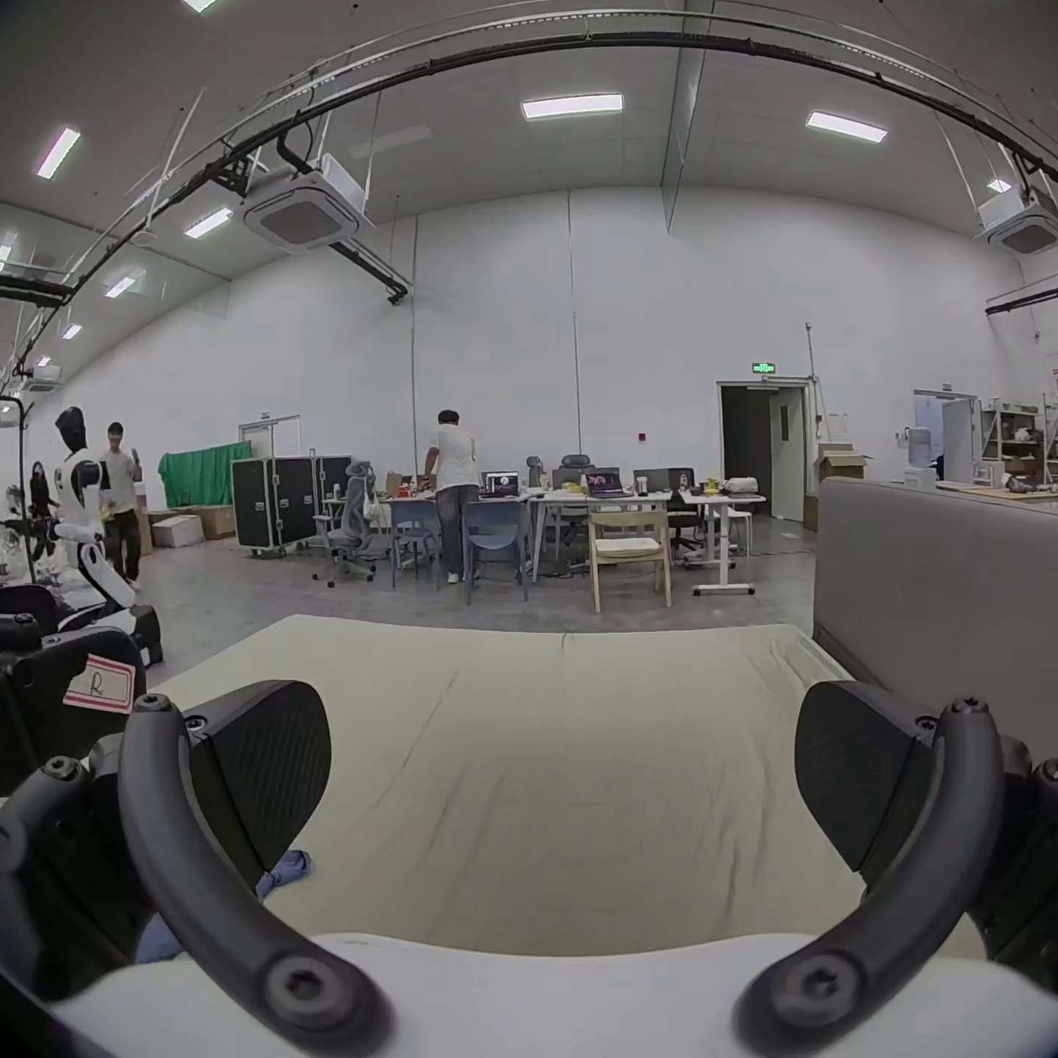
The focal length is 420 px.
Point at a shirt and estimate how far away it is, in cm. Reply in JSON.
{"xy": [454, 444], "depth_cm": 371.7}
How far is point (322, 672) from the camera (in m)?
1.060
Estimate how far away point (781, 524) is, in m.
5.865
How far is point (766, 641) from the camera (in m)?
1.178
